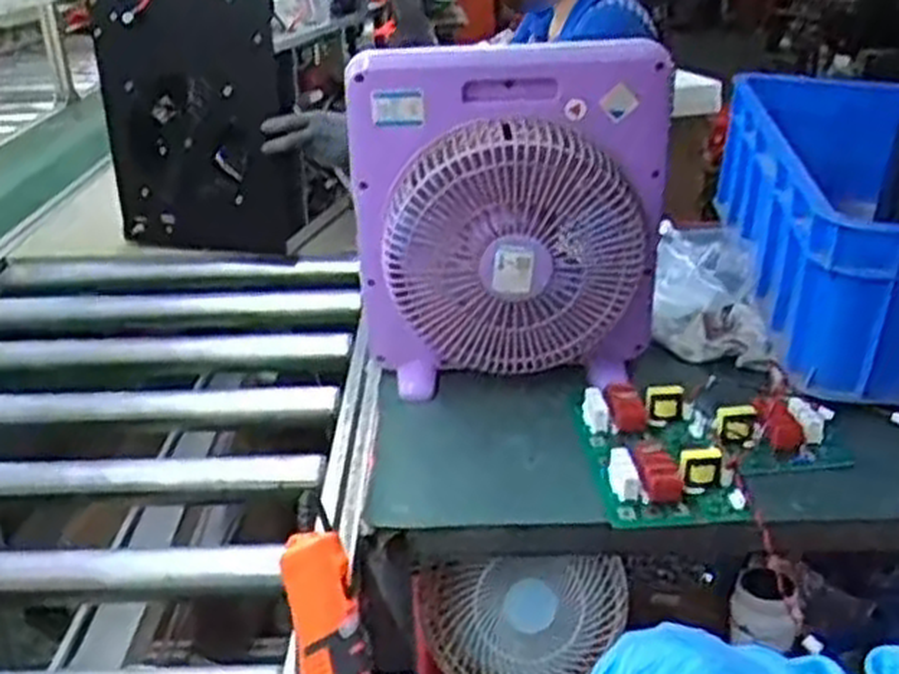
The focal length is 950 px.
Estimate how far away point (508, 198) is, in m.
0.884
